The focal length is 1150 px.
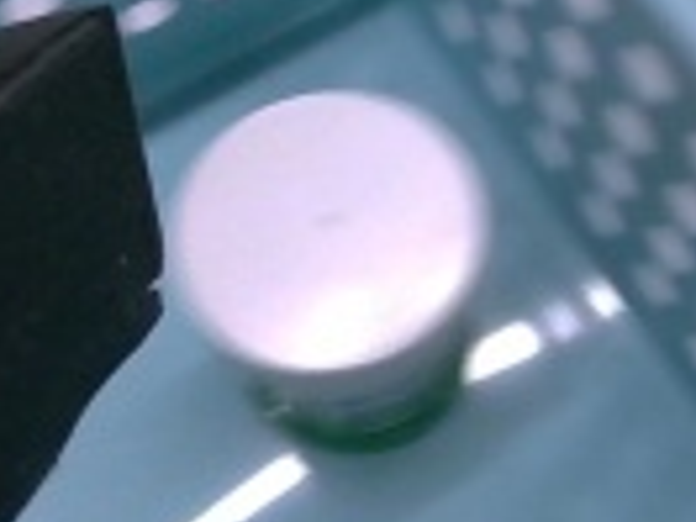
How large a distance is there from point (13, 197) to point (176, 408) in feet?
0.431

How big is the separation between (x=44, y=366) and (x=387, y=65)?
151 millimetres

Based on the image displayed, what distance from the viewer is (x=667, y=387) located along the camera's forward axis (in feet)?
0.648

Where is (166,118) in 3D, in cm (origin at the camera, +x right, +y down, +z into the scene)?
(-3.3, -2.7, 22.8)

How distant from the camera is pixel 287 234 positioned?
157 mm

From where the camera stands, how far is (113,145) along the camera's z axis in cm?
8.9

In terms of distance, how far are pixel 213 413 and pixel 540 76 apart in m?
0.080

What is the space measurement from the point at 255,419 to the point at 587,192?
0.223 ft

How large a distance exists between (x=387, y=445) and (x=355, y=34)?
0.265ft

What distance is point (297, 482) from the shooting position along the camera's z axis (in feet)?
0.661

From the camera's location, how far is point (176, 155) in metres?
0.225

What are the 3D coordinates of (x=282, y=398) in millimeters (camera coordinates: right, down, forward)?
(-8, 20, 177)

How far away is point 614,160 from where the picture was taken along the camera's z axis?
6.71 inches

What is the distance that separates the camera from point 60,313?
85mm

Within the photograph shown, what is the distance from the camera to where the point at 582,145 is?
17.9 cm

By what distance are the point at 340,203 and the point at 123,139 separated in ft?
0.227

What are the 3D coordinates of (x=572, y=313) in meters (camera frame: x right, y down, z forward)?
(0.040, 0.010, 0.204)

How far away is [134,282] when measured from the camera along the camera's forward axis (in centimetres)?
9.3
